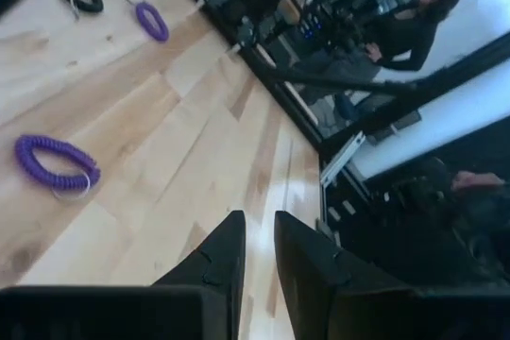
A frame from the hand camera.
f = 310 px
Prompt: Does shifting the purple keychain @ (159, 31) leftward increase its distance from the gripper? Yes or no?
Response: Yes.

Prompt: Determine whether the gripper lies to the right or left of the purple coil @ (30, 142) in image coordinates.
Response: right

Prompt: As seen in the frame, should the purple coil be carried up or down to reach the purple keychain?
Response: up

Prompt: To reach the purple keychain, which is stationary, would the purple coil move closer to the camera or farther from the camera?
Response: farther

